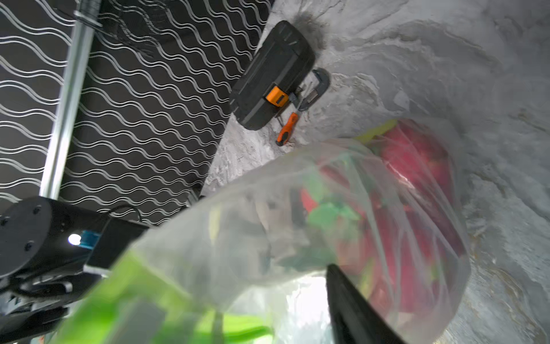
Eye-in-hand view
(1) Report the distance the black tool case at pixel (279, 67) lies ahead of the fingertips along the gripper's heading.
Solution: Close to 17.3 inches.
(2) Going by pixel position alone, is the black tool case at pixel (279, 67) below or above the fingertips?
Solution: In the photo, the black tool case at pixel (279, 67) is above the fingertips.
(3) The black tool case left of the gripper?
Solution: no
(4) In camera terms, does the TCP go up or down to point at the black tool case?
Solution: Up, as the camera sees it.
